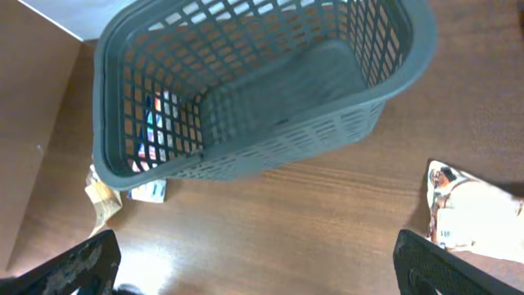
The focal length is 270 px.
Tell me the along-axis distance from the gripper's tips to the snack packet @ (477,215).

24.5 centimetres.

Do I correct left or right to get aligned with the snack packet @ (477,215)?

Right.

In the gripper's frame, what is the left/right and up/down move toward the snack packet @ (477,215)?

Right 32.3 centimetres; down 18.5 centimetres.

